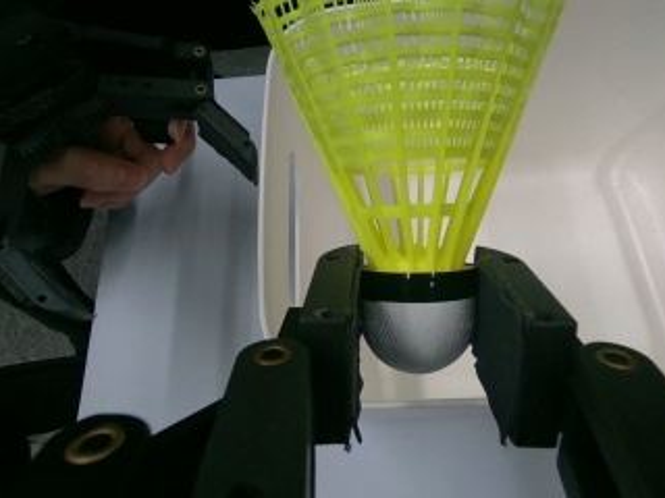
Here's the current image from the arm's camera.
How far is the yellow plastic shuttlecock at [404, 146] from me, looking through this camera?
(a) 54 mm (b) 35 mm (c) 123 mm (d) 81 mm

(d)

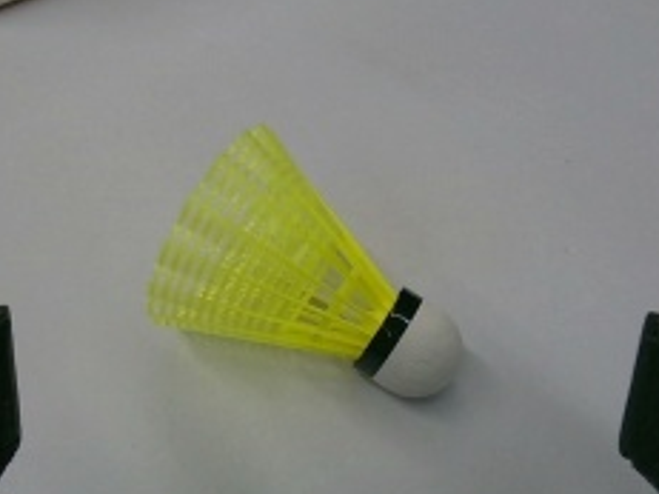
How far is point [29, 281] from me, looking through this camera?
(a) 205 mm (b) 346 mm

(a)

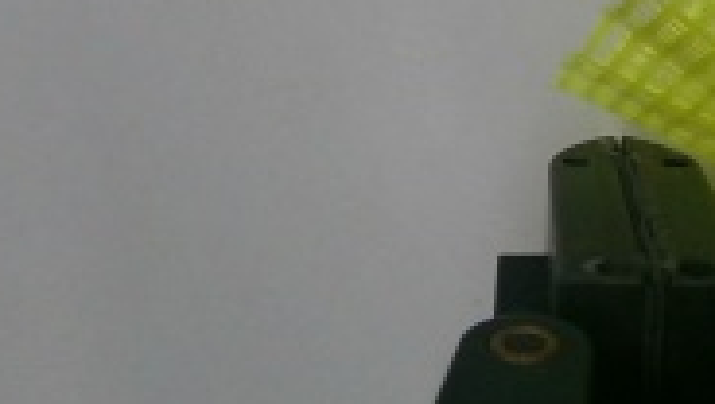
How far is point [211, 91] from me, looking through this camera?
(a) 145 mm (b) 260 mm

(a)

